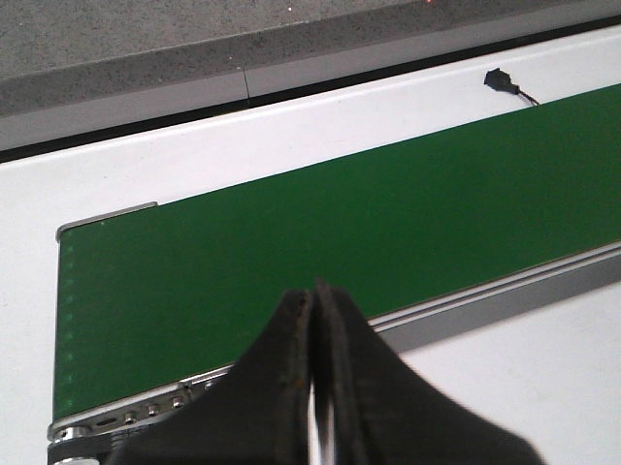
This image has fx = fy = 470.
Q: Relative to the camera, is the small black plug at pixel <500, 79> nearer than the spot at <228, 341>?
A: no
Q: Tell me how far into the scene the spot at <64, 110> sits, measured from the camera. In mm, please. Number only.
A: 507
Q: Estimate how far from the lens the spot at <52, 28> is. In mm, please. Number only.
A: 512
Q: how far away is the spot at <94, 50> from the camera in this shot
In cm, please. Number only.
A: 48.1
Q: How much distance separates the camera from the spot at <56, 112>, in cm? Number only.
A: 50.7
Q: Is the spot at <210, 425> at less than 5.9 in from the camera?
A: yes
